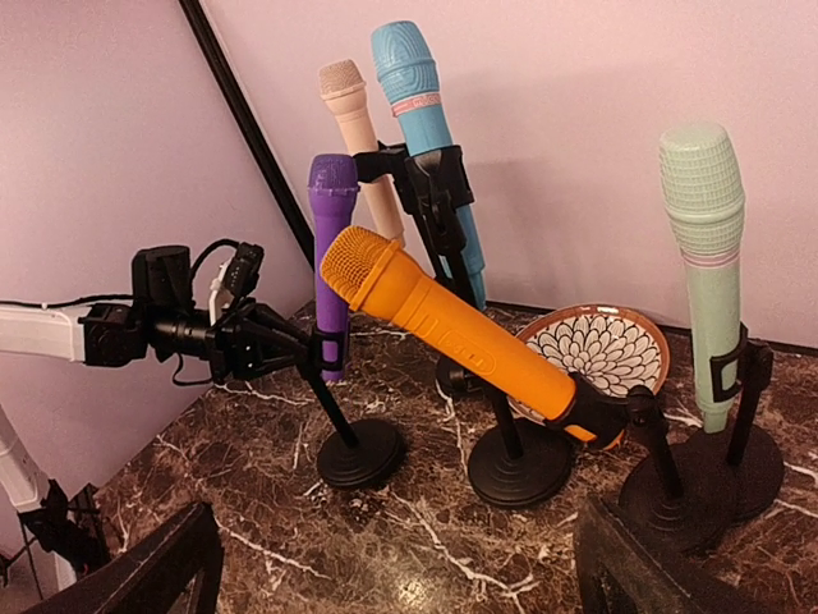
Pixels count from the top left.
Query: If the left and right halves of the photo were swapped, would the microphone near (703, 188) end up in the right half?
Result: no
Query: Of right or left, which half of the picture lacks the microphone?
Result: left
